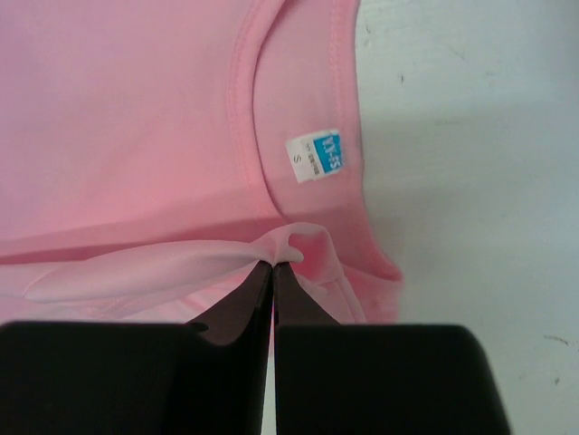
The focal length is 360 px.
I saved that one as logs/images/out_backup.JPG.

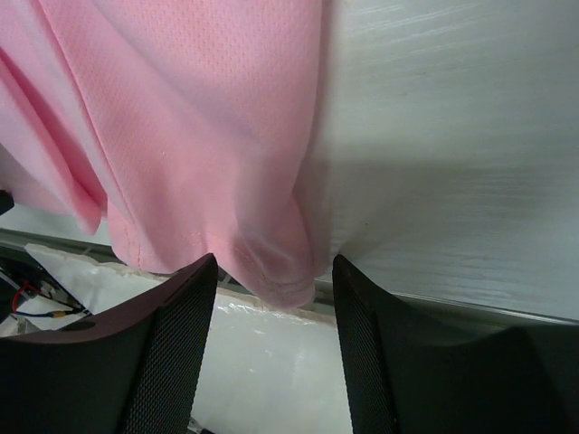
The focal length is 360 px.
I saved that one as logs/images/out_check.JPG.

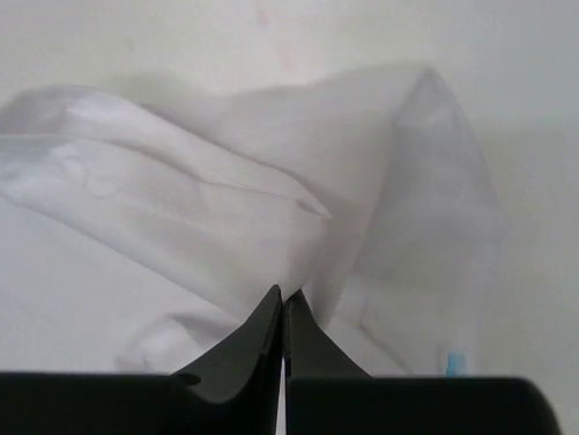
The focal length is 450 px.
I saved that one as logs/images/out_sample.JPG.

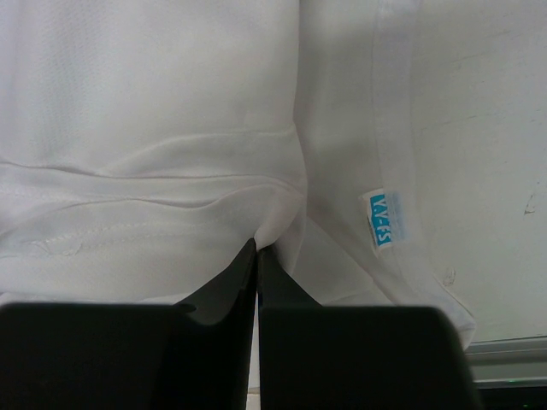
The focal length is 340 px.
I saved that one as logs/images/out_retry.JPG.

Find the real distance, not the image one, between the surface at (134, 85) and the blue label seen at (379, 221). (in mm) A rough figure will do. 107 millimeters.
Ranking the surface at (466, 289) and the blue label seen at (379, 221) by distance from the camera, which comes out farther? The surface at (466, 289).
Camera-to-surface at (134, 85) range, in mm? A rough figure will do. 118 millimeters.
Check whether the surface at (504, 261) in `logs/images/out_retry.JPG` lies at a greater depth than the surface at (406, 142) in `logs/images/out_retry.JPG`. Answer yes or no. Yes.
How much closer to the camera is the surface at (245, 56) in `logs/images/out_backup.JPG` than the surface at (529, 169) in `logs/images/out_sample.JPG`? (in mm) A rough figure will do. 34 millimeters.
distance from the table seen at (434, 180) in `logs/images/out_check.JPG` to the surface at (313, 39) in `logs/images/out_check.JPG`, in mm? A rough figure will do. 52 millimeters.
